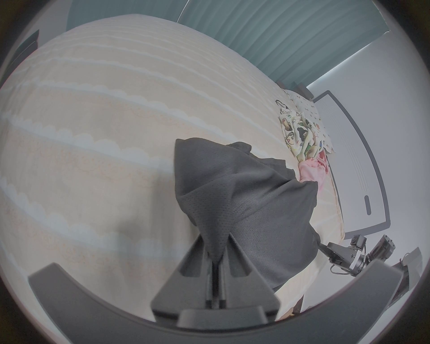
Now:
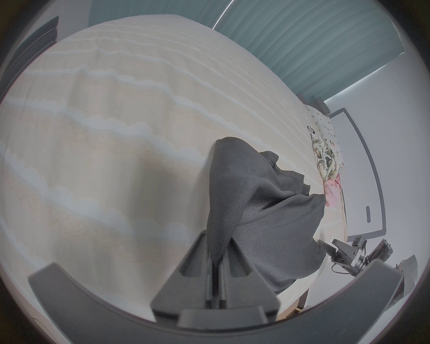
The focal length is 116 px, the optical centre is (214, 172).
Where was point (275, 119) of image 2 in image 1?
[179, 71]
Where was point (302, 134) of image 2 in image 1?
[257, 100]
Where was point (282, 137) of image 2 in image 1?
[179, 85]
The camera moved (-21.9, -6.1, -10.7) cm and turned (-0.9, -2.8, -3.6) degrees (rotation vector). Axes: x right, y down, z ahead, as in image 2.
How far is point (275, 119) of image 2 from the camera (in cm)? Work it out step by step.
Match in image 1: (179, 71)
Lens distortion: too large to triangulate
Depth ≈ 28.8 cm
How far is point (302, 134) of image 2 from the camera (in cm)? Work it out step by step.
Match in image 1: (257, 100)
Lens distortion: too large to triangulate
Depth ≈ 42.1 cm
